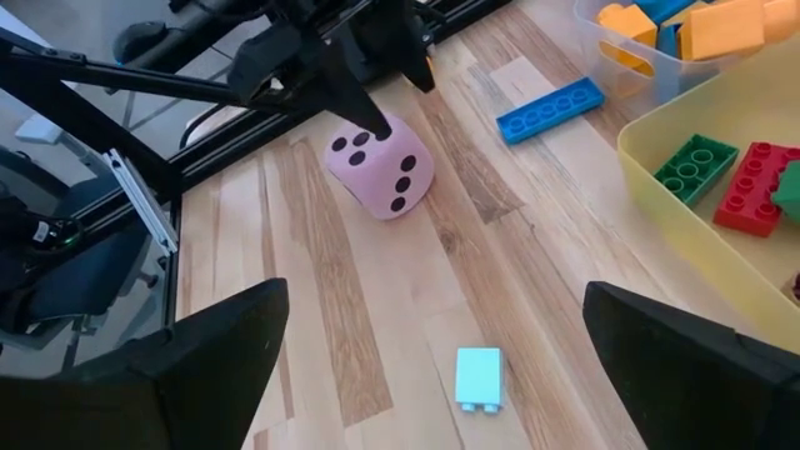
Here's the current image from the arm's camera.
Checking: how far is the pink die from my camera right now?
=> As far as I can tell, the pink die is 0.365 m from the camera.
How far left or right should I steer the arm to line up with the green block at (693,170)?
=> Relative to the jaws, the side-to-side position of the green block at (693,170) is 0.208 m right.
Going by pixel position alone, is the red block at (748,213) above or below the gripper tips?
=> In the photo, the red block at (748,213) is above the gripper tips.
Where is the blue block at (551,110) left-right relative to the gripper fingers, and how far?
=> I need to move sideways to line up with the blue block at (551,110), and the move is 0.134 m right.
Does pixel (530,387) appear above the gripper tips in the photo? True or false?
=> False.
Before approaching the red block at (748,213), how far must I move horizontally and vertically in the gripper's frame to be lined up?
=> The in-plane displacement from the gripper axis to the red block at (748,213) amounts to 0.224 m right and 0.031 m down.
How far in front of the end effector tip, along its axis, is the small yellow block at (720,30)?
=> Along where the gripper points, the separation between its tips and the small yellow block at (720,30) is 0.198 m.
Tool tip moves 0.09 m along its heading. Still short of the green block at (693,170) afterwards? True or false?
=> true
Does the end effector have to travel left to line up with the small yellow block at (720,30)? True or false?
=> false
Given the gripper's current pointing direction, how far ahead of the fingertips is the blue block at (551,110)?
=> Along the gripper's pointing direction, the blue block at (551,110) lies ahead of the fingertips by 0.311 m.
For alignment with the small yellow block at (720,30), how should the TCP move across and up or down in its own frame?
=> The sideways and vertical offset from the gripper's axis to the small yellow block at (720,30) is 0.198 m right and 0.083 m up.
